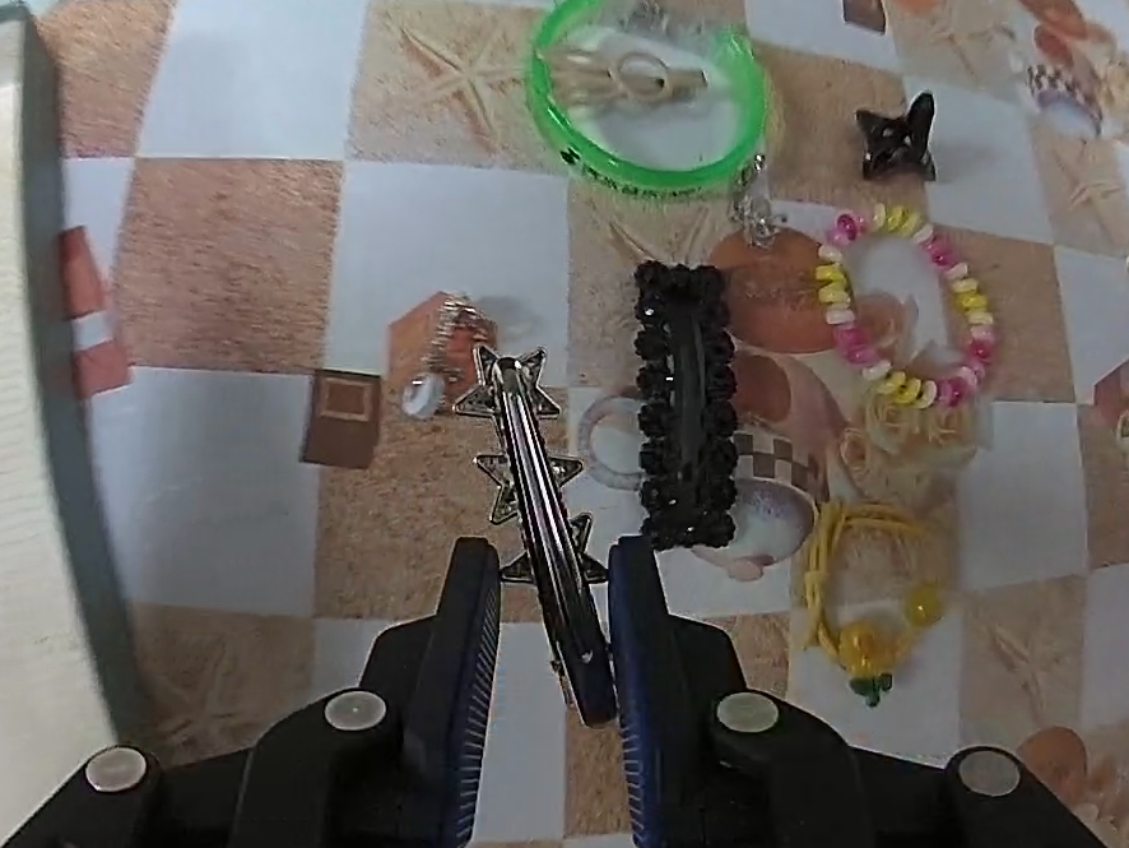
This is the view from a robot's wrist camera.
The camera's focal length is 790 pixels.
Question: Work out how long the black hair clip @ (684,347) is. Roughly is fine.
Answer: The true length of the black hair clip @ (684,347), not its pixel size, is 8 centimeters.

Question: How far does the camera sit from the black hair clip @ (684,347)? Roughly is fine.
Answer: The black hair clip @ (684,347) has a depth from the camera of 22 centimeters.

